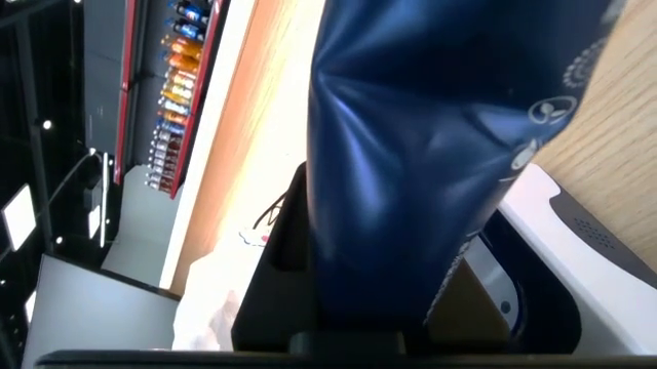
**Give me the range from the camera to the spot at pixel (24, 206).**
317.5 cm.

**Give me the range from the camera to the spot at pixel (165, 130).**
204.2 cm.

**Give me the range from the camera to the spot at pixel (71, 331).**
62.2 cm.

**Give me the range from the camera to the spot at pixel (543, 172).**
15.7 cm.

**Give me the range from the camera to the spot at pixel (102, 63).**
192.9 cm.

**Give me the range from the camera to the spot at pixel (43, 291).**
58.7 cm.

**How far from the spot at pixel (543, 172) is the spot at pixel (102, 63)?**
236.9 cm.

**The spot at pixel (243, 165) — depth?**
44.0 cm.

